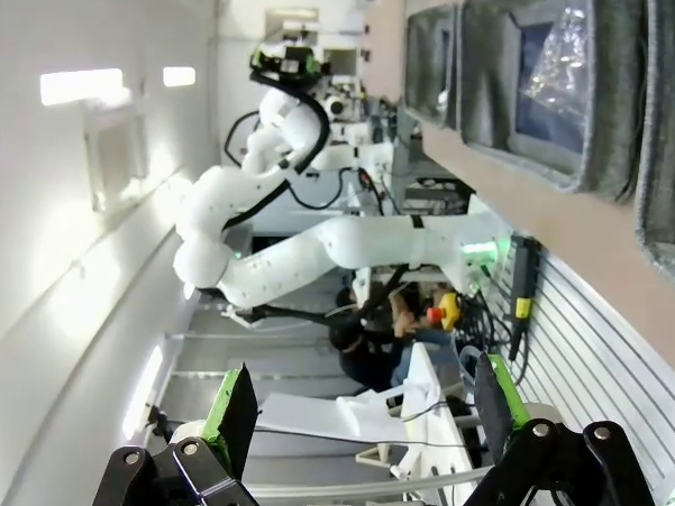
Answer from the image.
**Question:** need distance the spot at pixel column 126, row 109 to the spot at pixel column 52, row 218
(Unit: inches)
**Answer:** That's roughly 49.5 in.

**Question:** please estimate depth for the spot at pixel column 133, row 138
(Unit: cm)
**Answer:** 293.9 cm.

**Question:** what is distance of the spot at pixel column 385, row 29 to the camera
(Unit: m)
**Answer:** Close to 1.887 m.

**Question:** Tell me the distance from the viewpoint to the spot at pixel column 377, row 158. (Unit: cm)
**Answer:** 195.6 cm from the camera.

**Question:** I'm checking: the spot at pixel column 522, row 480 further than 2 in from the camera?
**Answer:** Yes

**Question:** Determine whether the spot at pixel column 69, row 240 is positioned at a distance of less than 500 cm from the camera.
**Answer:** Yes

